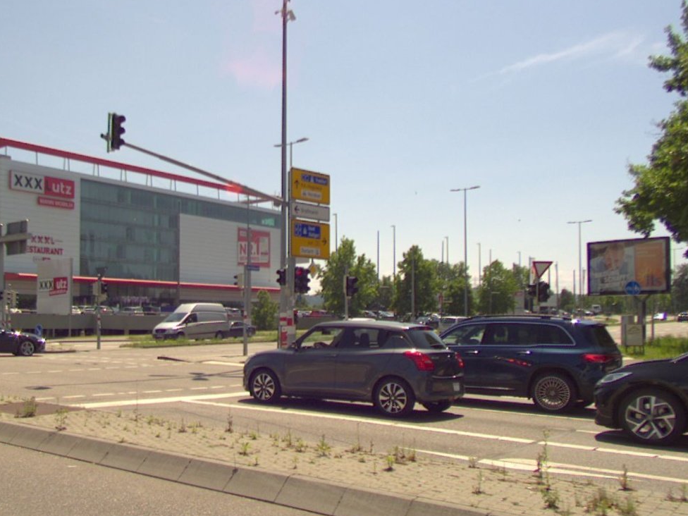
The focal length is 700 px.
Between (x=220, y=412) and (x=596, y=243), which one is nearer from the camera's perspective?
(x=220, y=412)

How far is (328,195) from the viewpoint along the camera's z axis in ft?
79.7

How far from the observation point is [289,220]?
2237 cm

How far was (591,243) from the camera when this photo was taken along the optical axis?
4090cm

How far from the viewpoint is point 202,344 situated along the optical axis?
36.4 meters

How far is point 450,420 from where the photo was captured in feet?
36.0

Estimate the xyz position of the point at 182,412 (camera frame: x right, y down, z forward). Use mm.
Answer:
(-2374, 2214, 10044)

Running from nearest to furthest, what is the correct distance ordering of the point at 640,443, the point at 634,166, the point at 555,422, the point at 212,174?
the point at 640,443 < the point at 555,422 < the point at 212,174 < the point at 634,166

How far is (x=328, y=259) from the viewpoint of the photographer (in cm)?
2409

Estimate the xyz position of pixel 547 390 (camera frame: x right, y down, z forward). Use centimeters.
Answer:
(342, 225, 1301)

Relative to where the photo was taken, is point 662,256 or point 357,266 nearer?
point 662,256

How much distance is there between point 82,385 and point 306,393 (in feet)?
19.0

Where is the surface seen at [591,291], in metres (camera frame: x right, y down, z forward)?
(12.78, 1.83, 40.86)

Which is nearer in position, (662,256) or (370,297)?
(662,256)

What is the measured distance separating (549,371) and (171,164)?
1054cm

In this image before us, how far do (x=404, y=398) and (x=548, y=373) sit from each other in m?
3.37

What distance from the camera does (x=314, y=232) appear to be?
929 inches

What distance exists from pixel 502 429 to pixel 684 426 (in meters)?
2.07

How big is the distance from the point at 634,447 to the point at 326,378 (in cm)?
440

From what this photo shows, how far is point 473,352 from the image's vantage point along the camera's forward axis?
1375 centimetres

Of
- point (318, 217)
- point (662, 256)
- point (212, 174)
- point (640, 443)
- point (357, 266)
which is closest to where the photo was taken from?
point (640, 443)

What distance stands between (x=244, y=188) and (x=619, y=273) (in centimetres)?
2568

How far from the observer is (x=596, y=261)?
134 feet
